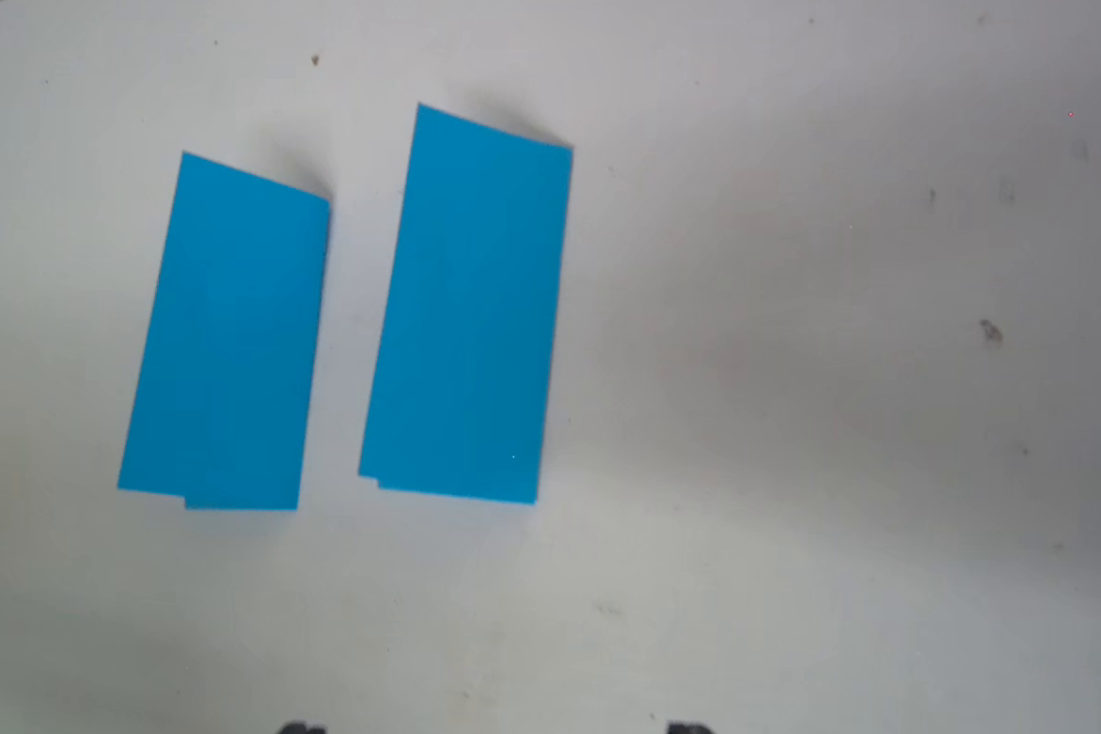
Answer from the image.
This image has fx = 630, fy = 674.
Measure the blue paper sheet @ x=454, y=428 for me, longest side. Report lengths in inches. Reply in plain English. Roughly 4.6 inches.
How wide do my fingers need to spread to hold the blue paper sheet @ x=454, y=428, in inches? Reply in plain English. That'd be about 2.2 inches.
What's the camera's distance to the blue paper sheet @ x=454, y=428, in inches? Reply in plain English. It's roughly 7.9 inches from the lens.
